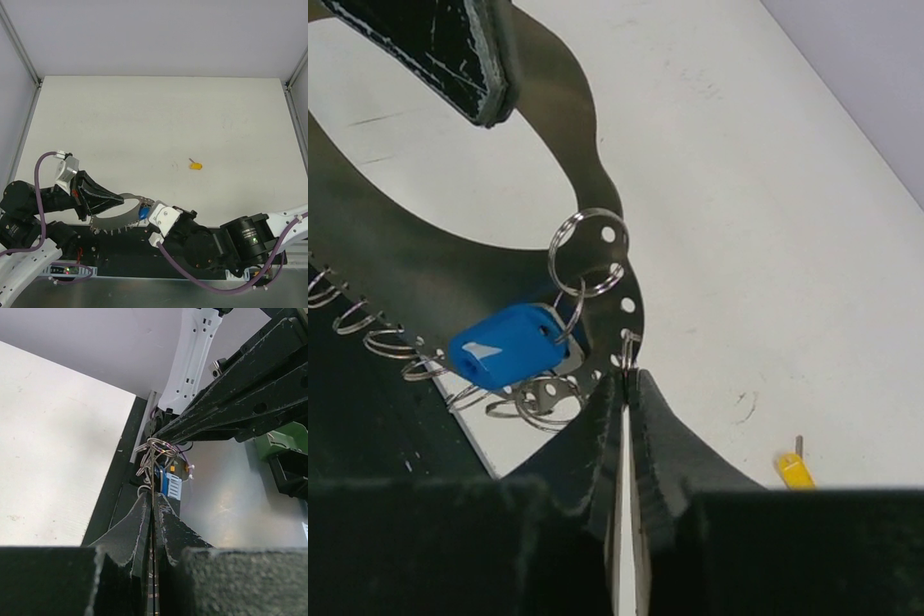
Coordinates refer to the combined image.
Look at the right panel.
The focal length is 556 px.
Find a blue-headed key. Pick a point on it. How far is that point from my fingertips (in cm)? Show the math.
Where the fingertips would meet: at (625, 379), depth ≈ 14.9 cm
Blue-headed key: at (503, 349), depth ≈ 16.8 cm
Forward = object depth − fingertip depth = 16.8 − 14.9 = 1.9 cm
Right of the fingertips ≈ -3.7 cm
Down from the fingertips ≈ -0.7 cm
Straight-line distance = √(forward² + right² + down²) = √(1.9² + (-3.7)² + (-0.7)²) = 4.2 cm
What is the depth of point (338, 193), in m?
0.19
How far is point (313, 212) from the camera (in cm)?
19.3
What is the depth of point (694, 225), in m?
0.60
